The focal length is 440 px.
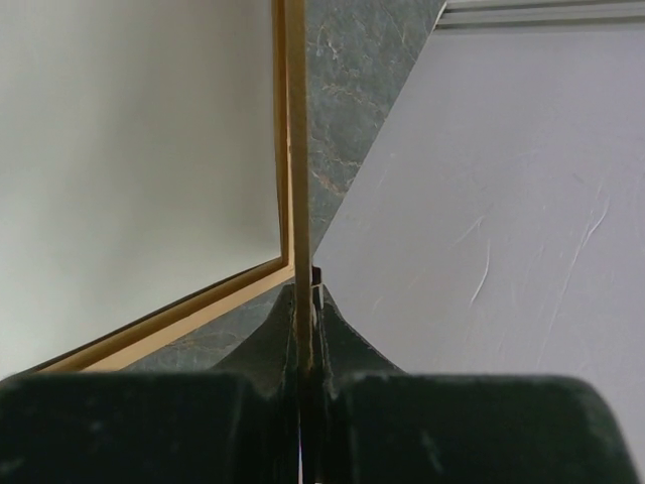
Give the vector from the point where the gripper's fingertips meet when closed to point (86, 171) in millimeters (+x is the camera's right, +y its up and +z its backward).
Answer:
(-139, 60, -112)

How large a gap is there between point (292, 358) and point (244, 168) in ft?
0.97

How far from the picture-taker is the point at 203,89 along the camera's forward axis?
0.31 m

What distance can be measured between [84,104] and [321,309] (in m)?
0.22

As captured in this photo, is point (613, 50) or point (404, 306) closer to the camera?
point (404, 306)

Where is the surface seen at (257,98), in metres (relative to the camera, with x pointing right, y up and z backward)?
(-0.054, 0.118, -0.356)

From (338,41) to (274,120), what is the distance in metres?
0.12

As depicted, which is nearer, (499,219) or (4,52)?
(4,52)

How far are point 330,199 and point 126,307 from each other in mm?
246

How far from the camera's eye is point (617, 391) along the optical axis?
0.35m

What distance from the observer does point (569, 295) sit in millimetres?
393

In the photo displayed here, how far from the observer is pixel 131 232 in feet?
0.97

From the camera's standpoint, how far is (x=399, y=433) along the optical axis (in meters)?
0.03

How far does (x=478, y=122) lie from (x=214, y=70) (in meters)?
0.33

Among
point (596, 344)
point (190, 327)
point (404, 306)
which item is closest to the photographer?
point (190, 327)

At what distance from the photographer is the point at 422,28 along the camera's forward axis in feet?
1.79

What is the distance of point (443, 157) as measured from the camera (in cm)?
51.5

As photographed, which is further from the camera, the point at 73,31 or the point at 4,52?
the point at 73,31

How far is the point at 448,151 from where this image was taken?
1.694 ft

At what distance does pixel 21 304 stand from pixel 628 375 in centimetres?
43.6

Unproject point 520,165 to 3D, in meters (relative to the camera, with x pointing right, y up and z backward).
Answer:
(0.212, 0.082, -0.472)

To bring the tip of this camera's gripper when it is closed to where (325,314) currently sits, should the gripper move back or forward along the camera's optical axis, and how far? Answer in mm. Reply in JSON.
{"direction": "back", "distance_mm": 38}

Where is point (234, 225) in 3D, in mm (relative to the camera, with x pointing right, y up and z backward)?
(-76, 14, -370)

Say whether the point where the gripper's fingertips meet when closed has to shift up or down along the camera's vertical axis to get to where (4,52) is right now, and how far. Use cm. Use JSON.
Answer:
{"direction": "up", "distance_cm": 11.3}

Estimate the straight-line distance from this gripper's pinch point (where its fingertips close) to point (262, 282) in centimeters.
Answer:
25.2

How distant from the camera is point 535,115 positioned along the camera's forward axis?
0.49 meters

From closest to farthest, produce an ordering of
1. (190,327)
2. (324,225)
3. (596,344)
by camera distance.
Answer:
(190,327)
(596,344)
(324,225)
